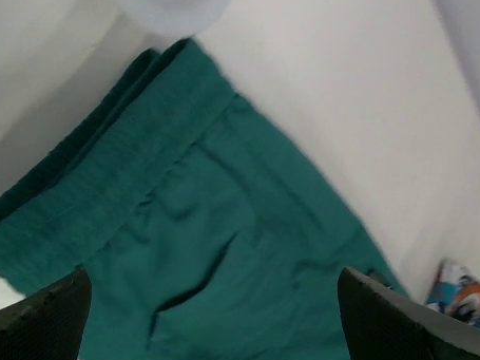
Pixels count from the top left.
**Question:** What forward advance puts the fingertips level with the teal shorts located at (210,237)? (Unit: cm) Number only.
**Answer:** 12

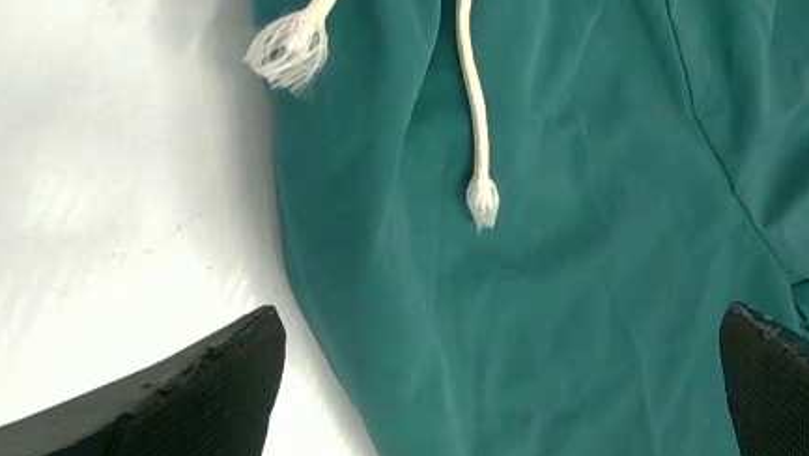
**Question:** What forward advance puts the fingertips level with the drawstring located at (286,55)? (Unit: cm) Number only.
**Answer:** 7

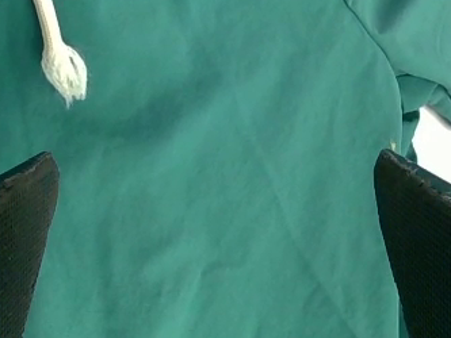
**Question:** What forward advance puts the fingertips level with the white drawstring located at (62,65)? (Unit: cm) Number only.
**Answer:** 2

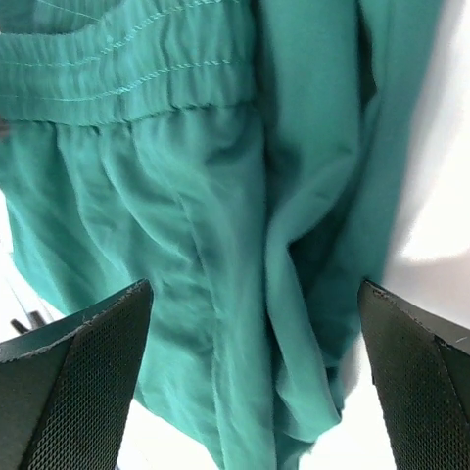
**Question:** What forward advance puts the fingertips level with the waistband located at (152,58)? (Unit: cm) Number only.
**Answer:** 5

